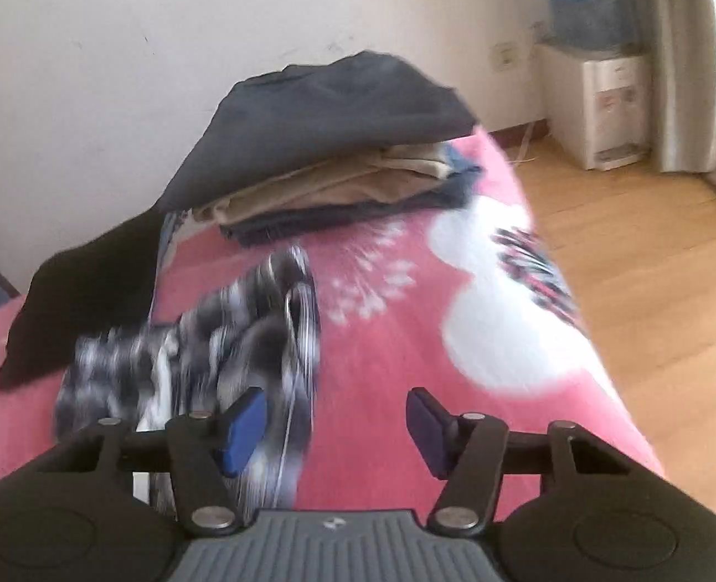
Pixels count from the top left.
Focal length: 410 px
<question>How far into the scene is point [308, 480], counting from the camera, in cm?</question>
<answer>Estimated at 22.9cm.</answer>
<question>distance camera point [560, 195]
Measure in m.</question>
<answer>It's about 1.062m away.</answer>
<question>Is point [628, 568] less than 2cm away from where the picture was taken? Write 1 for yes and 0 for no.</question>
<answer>0</answer>
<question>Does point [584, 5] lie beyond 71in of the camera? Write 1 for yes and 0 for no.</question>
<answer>0</answer>
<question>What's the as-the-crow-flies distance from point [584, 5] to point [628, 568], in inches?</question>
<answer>Roughly 48.2in.</answer>
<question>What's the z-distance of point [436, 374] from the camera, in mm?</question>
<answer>About 254mm.</answer>
